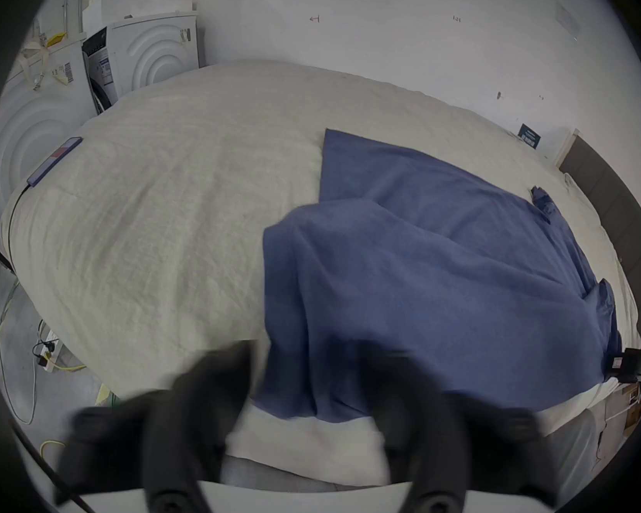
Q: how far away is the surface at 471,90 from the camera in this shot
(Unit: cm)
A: 71.3
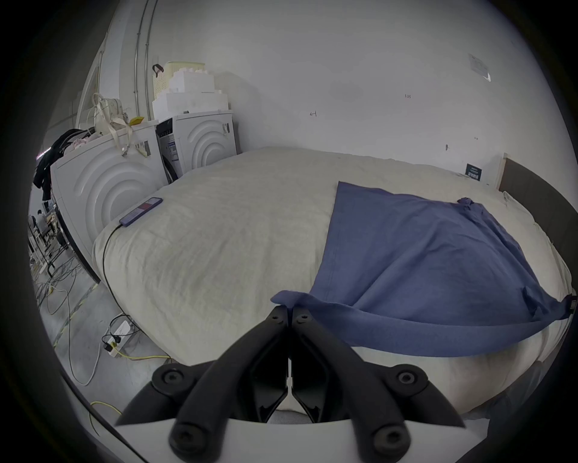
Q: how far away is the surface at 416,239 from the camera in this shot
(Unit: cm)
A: 26.8
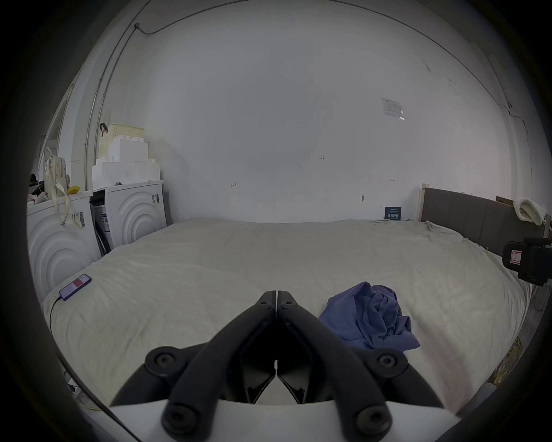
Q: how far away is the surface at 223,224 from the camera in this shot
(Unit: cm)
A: 106.0
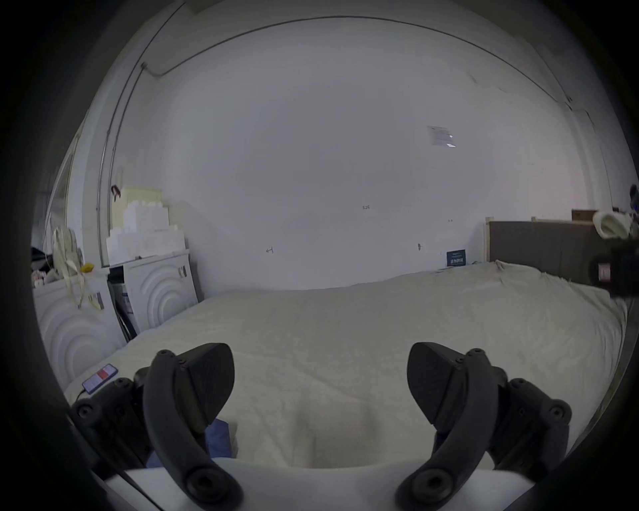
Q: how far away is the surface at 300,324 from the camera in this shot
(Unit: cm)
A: 68.1
